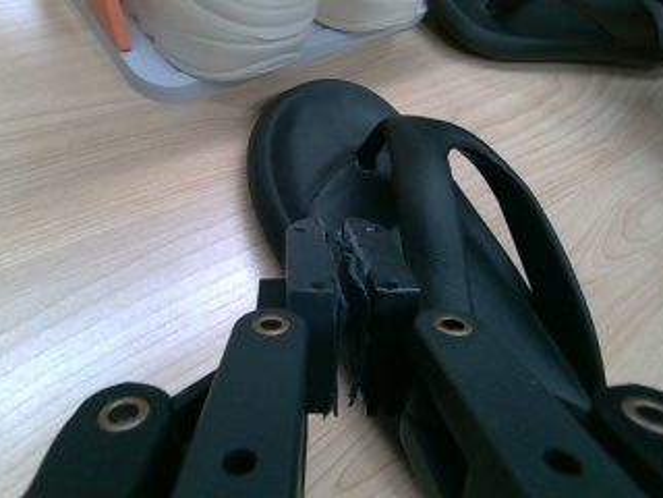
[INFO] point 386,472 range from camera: 194 mm.
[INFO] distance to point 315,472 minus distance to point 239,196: -43 mm.
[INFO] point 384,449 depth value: 198 mm.
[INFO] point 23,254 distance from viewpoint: 175 mm.
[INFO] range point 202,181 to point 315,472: 143 mm.
